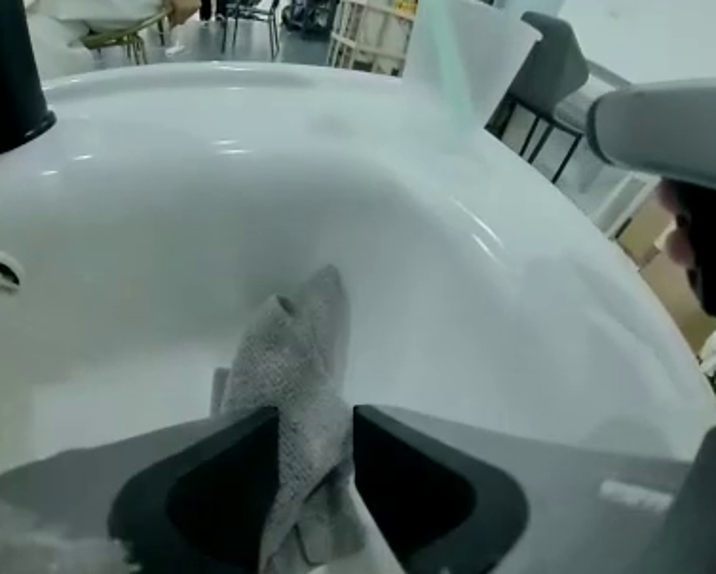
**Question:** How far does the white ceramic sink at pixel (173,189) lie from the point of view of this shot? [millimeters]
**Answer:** 91 millimeters

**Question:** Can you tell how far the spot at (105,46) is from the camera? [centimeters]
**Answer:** 33.2 centimeters

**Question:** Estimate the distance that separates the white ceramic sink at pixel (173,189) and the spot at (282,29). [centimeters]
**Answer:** 454.2 centimeters

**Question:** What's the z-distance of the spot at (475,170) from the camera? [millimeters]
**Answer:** 148 millimeters

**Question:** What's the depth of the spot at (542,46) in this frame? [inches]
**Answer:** 35.9 inches

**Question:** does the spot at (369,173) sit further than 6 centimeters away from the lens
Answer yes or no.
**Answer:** yes

